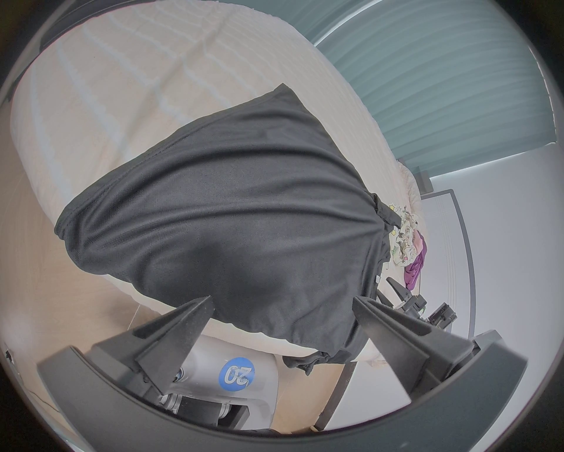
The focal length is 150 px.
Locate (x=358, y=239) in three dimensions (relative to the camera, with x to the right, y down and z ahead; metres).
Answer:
(0.173, 0.030, 0.320)

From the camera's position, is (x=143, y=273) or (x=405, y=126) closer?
(x=143, y=273)

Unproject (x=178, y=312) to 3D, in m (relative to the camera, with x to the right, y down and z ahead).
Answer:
(-0.054, 0.046, 0.064)

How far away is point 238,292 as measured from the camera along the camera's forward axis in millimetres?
146

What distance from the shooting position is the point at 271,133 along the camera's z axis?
21.2 centimetres

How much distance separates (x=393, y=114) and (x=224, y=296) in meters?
1.803

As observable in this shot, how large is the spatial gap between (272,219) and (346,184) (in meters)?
0.228

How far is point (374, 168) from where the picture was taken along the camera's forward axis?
1.725ft

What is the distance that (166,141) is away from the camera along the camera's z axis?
12.5 centimetres

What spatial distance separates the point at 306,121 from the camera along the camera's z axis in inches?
10.93

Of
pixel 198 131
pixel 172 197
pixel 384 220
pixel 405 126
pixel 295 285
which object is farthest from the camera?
pixel 405 126

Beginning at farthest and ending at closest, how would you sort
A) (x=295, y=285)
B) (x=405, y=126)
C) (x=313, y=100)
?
(x=405, y=126)
(x=313, y=100)
(x=295, y=285)

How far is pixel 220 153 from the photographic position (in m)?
0.157

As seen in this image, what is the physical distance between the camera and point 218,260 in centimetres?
14.0

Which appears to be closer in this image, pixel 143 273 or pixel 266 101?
pixel 143 273

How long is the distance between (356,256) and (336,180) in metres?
0.168

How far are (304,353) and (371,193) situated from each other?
0.443 metres

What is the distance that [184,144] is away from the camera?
0.134 meters

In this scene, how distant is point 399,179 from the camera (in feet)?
2.974

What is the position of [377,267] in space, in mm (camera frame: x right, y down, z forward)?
(264, 116, 372)

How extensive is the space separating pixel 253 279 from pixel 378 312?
4.92 inches

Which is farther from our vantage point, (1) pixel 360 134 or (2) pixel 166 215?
(1) pixel 360 134

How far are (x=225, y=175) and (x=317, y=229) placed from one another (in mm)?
155
